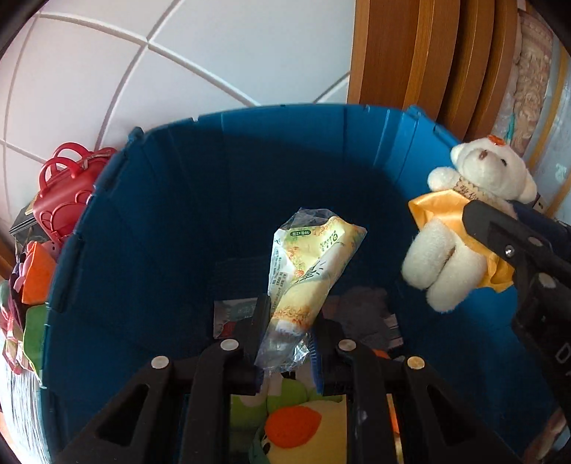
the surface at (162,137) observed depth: 247 mm
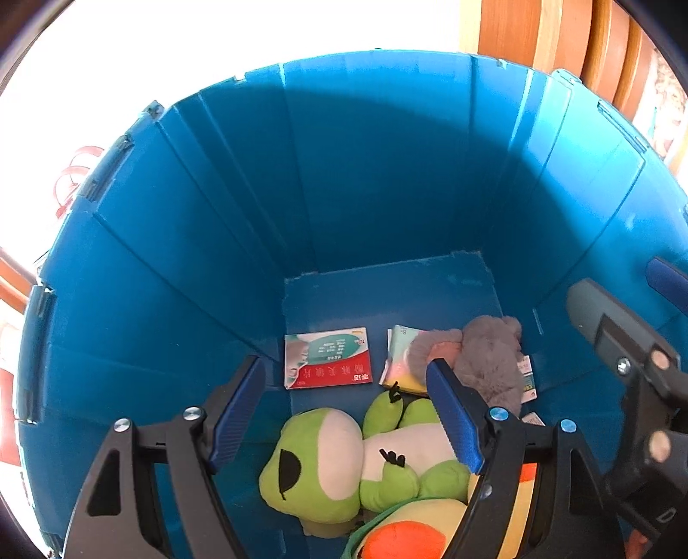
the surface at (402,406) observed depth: 274 mm
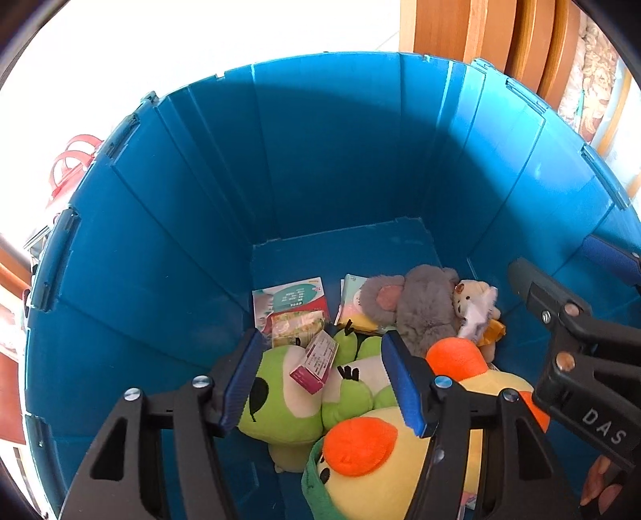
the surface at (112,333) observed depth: 116 mm
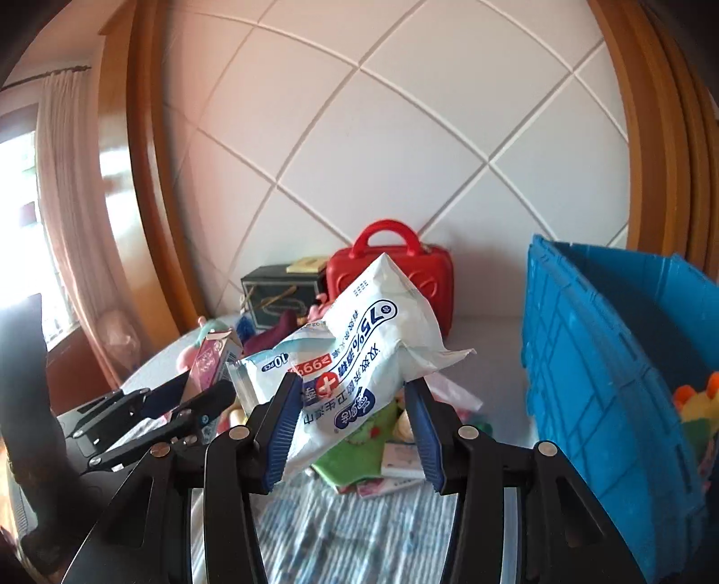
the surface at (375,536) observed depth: 277 mm
